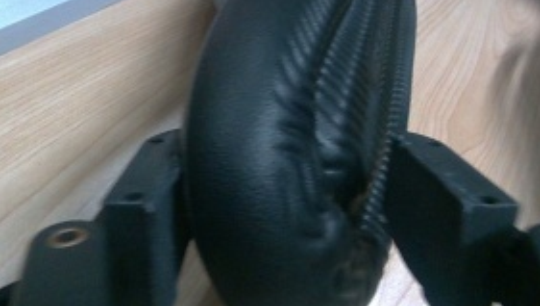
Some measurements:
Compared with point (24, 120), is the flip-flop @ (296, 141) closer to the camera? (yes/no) Yes.
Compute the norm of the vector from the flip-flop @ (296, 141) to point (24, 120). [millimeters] Roughly 121mm.
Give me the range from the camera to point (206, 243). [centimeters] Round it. Roughly 8cm.
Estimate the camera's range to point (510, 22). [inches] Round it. Roughly 14in.
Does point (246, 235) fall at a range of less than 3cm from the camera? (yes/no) No.
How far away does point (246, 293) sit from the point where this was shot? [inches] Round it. Roughly 3in.
